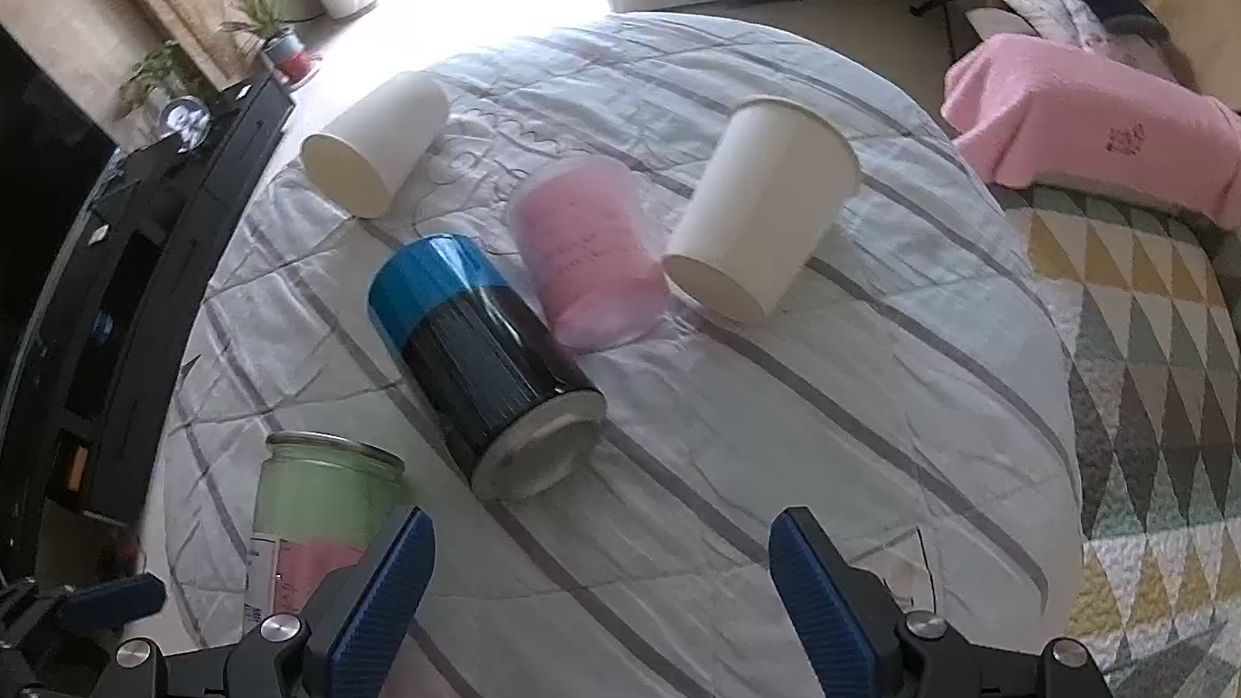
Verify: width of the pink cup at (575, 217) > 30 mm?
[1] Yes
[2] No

[1]

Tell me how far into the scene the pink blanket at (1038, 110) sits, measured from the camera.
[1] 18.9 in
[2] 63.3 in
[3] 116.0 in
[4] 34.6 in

[1]

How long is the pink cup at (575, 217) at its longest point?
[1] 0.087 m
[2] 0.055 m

[1]

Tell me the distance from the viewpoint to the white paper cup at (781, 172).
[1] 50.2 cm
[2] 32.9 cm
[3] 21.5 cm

[3]

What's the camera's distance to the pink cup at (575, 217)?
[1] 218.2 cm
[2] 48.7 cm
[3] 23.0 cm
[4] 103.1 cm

[3]

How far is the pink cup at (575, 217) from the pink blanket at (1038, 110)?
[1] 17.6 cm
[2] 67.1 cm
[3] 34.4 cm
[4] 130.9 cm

[2]

